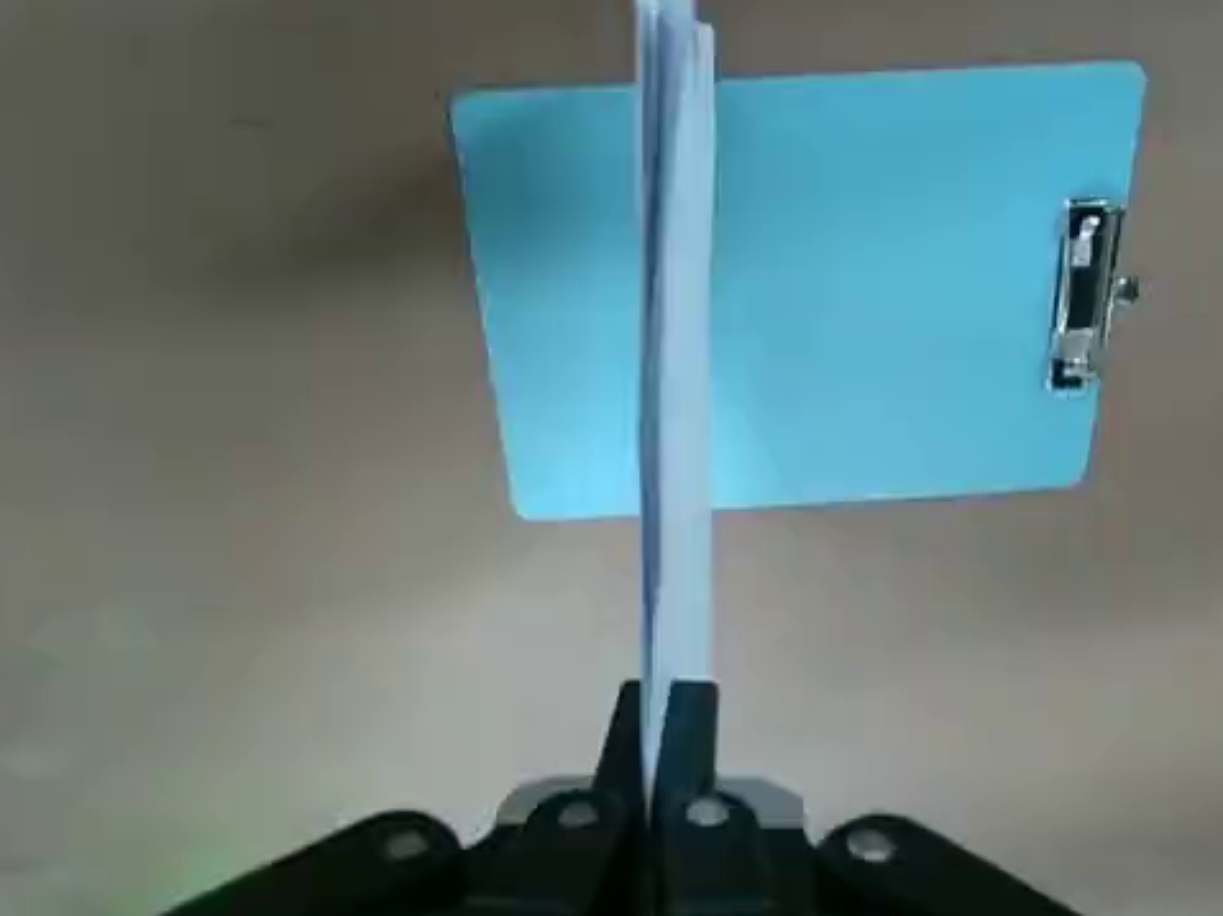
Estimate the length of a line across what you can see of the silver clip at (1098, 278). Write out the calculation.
Real size ≈ 9.4 cm
Edges: (1087, 383), (1107, 202)
Size in pixels = √((1107 − 1087)² + (383 − 202)²) = 182 px
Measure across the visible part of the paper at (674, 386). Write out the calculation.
Real size ≈ 1.1 cm
Edges: (640, 387), (706, 386)
Size in pixels = √((706 − 640)² + (387 − 386)²) = 66 px
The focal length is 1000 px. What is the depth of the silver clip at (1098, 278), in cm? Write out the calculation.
Depth = focal length × real size ÷ size in pixels = 1000 × 9.4 ÷ 182 = 51.6 cm
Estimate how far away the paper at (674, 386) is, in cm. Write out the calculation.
Depth = focal length × real size ÷ size in pixels = 1000 × 1.1 ÷ 66 = 16.7 cm
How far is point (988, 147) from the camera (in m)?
0.455
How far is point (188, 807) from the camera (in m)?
0.619
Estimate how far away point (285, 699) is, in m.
0.584
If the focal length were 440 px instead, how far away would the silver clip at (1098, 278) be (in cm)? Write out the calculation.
Depth = focal length × real size ÷ size in pixels = 440 × 9.4 ÷ 182 = 22.7 cm
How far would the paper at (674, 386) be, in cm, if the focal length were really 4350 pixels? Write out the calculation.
Depth = focal length × real size ÷ size in pixels = 4350 × 1.1 ÷ 66 = 72.5 cm
